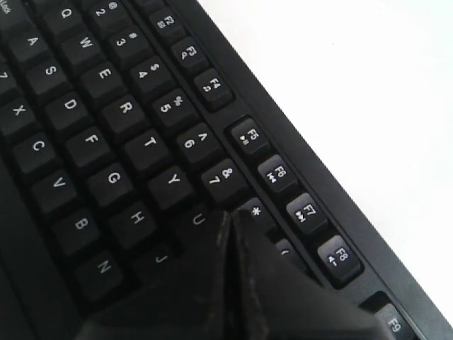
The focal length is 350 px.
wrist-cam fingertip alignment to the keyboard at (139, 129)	Left 0.04 meters, then up 0.03 meters
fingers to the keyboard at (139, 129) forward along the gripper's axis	0.04 meters
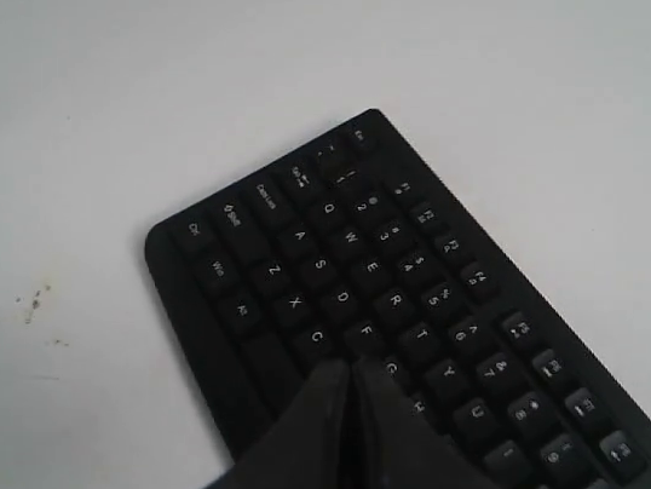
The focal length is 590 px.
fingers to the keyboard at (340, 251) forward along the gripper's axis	0.16 meters
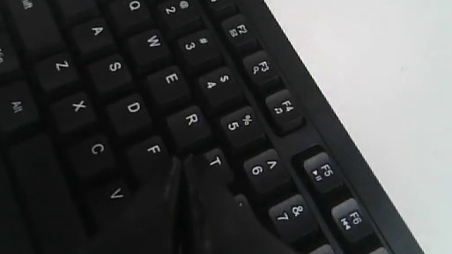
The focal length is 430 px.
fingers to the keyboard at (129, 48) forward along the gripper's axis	0.07 meters
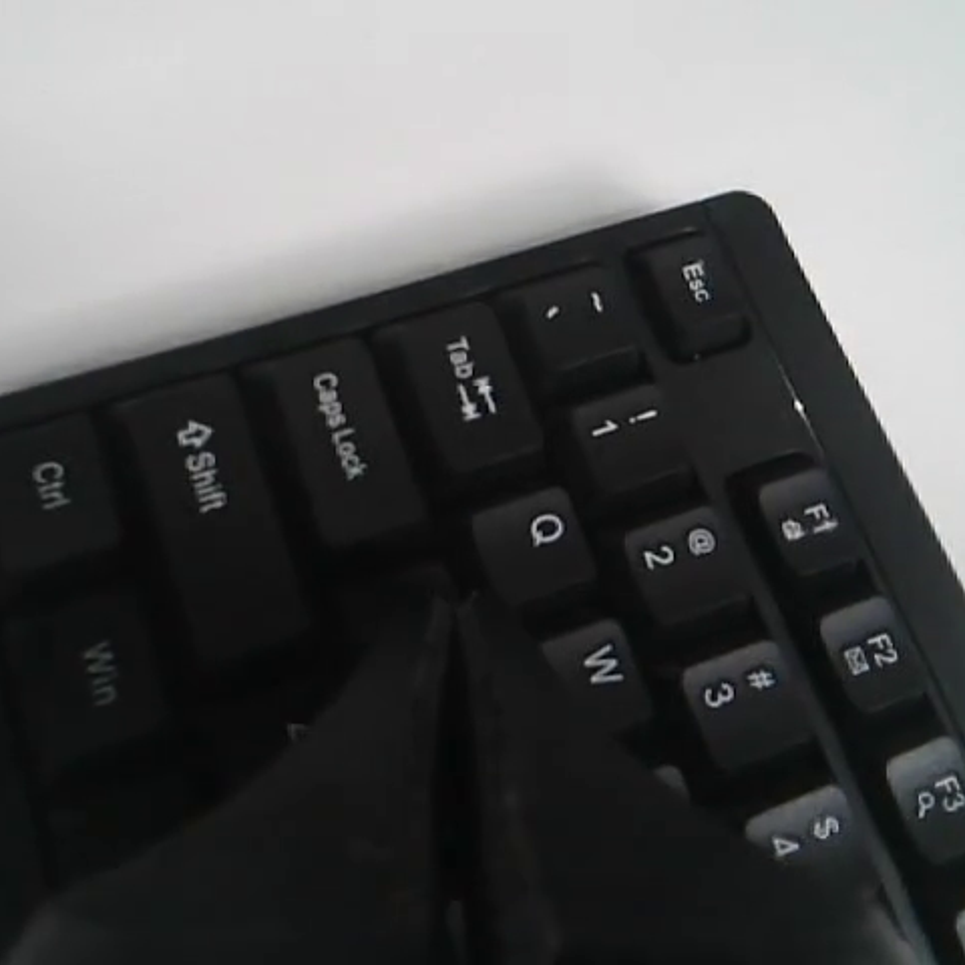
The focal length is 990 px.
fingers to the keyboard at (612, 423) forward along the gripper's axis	0.03 meters
